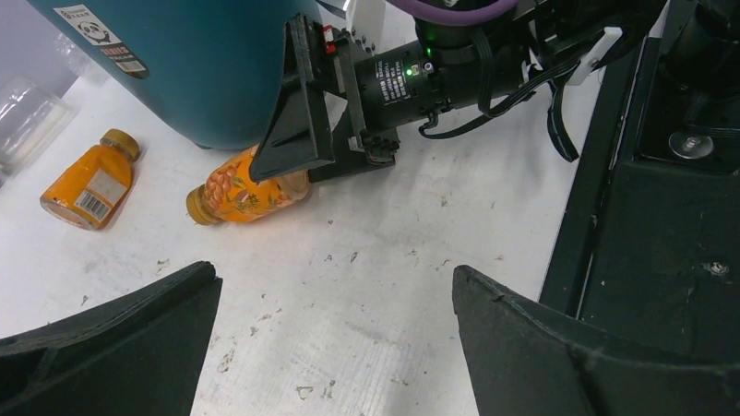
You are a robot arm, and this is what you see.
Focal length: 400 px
(1) Would shoving the bottle located at [83, 197] leftward bring it closer to the middle of the picture?
A) no B) yes
Solution: A
(2) If you stood in front of the camera facing into its lens, which hand would be on the side of the bottle located at [83, 197]: right or left?
A) left B) right
Solution: B
(3) Is a rightward sweep from the image centre the one that risks meeting the teal bin located at [192, 51]?
A) no B) yes
Solution: A
